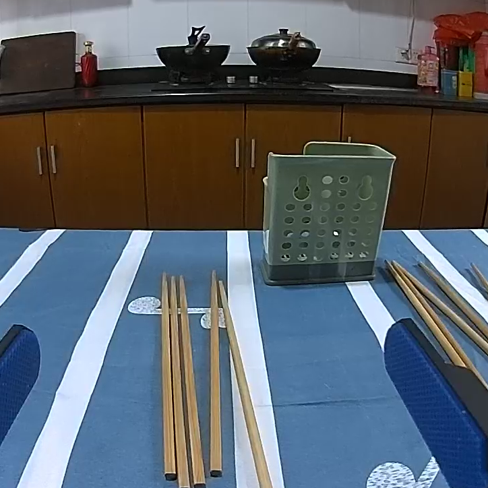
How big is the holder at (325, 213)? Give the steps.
Real span ≈ 15.5 cm
Edge pixels: (326, 282), (330, 142)
Apparent span = sqrt((330 - 326)^2 + (282 - 142)^2) = 140 px
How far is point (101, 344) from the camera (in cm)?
33.6
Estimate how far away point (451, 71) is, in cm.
184.7
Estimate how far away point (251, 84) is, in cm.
161.6
